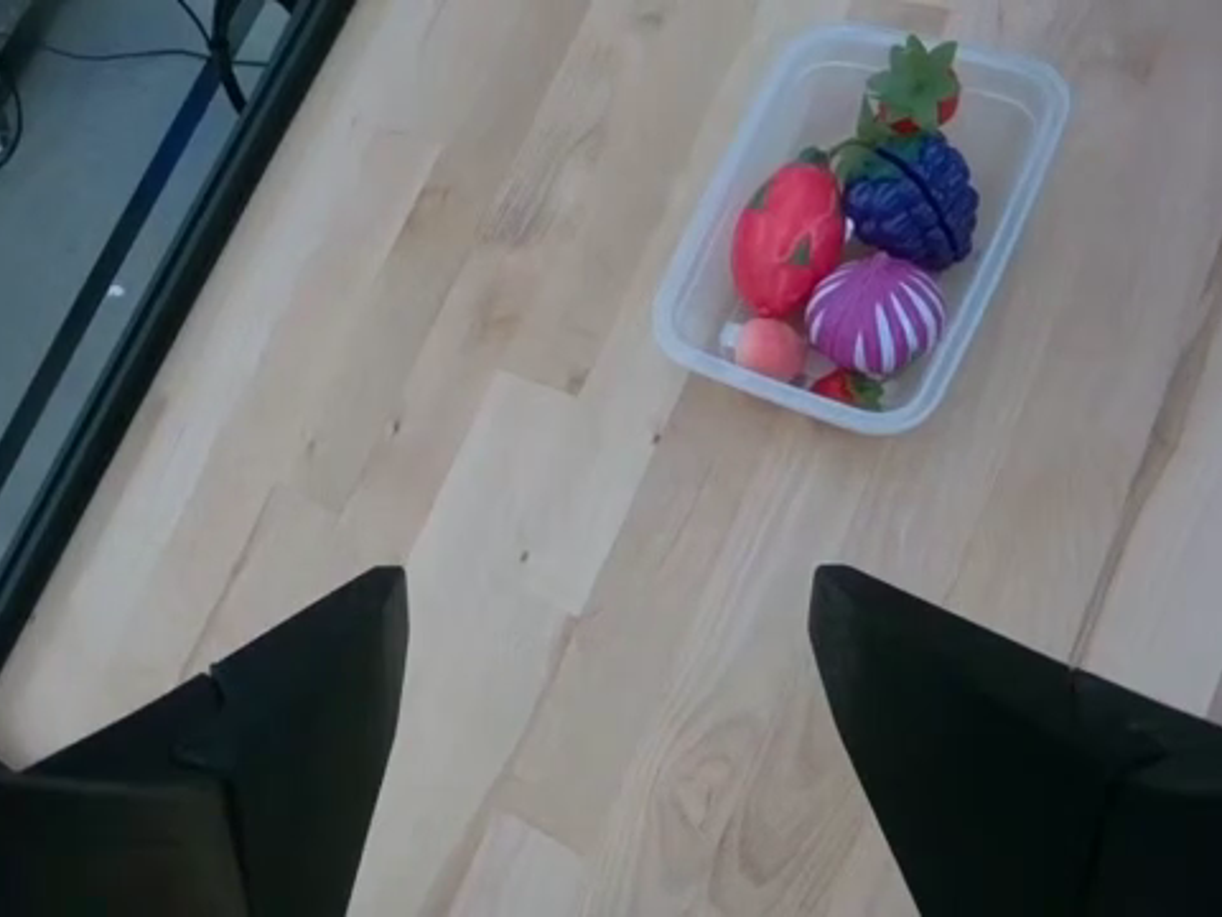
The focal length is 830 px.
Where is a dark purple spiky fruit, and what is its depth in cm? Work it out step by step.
Position in the image: (910, 202)
Edge pixels: (889, 142), (936, 271)
Apparent size = √((936 − 889)² + (271 − 142)²) = 137 px
Actual size ≈ 5.8 cm
Depth = focal length × actual size / apparent size = 830 × 5.8 / 137 = 35.1 cm
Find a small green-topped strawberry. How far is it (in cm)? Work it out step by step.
Position in the image: (917, 87)
Edge pixels: (869, 85), (958, 85)
Apparent size = 958 − 869 = 89 px
Actual size ≈ 3.5 cm
Depth = focal length × actual size / apparent size = 830 × 3.5 / 89 = 32.6 cm
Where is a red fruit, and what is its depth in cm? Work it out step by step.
Position in the image: (793, 225)
Edge pixels: (743, 297), (833, 180)
Apparent size = √((833 − 743)² + (297 − 180)²) = 148 px
Actual size ≈ 6.1 cm
Depth = focal length × actual size / apparent size = 830 × 6.1 / 148 = 34.2 cm
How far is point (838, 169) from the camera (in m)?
0.357
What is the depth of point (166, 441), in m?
0.476
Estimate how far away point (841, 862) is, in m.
0.325
